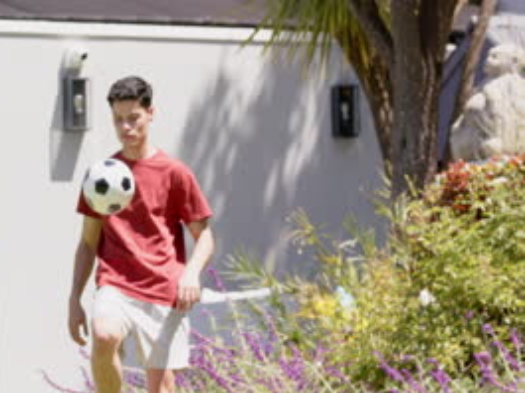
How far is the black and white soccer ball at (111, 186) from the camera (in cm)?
994.5
